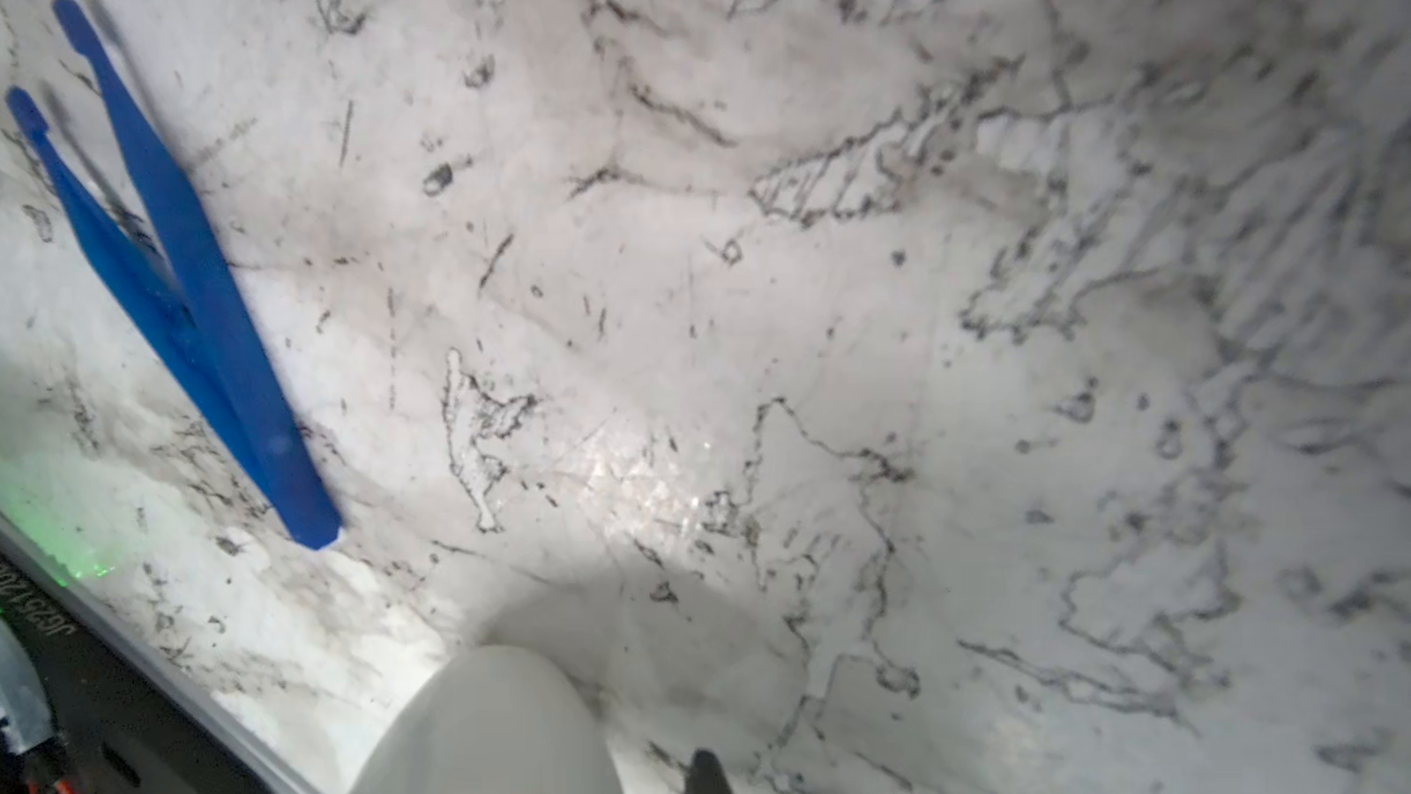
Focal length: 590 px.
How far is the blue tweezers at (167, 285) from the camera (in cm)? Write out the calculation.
Actual size ≈ 2.2 cm
Endpoints: (125, 310), (222, 253)
Size in pixels = sqrt((222 - 125)^2 + (310 - 253)^2) = 113 px
Depth = focal length * actual size / size in pixels = 590 * 2.2 / 113 = 11.5 cm
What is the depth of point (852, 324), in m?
0.082
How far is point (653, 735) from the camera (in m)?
0.109
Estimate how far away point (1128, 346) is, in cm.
7.2
